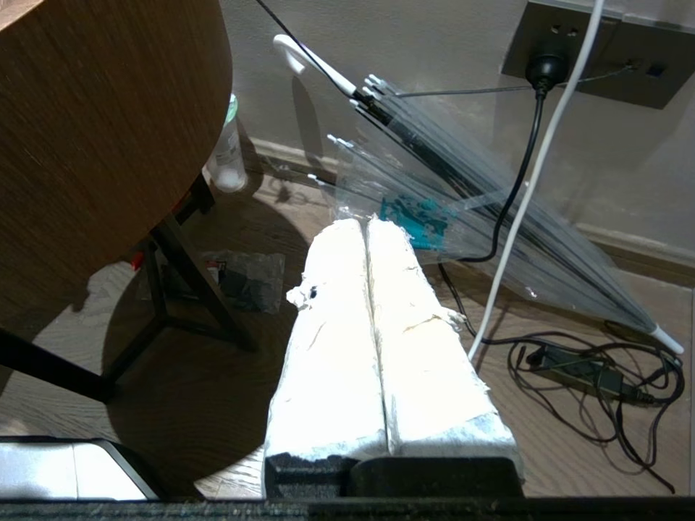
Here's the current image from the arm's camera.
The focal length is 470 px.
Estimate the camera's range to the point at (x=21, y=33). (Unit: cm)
16.4

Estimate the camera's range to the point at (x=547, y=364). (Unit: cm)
69.1

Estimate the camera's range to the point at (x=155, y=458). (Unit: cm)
64.4

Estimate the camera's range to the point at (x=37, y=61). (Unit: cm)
17.6

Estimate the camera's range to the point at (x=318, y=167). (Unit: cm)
81.7

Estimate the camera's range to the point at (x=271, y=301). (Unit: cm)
75.0

